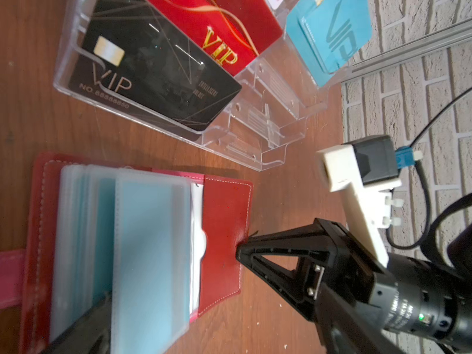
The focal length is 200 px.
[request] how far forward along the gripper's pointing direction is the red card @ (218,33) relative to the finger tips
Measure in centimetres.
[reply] 8.1 centimetres.
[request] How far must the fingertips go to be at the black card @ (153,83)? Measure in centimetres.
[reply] Around 11.2 centimetres to the black card @ (153,83).
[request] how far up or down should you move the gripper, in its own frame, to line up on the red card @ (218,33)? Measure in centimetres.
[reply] The gripper's vertical error to the red card @ (218,33), expressed in its own frame, is 11.0 centimetres up.
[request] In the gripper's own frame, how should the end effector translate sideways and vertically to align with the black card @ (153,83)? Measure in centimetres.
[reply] Move the gripper 3.6 centimetres to the left and 8.5 centimetres up.
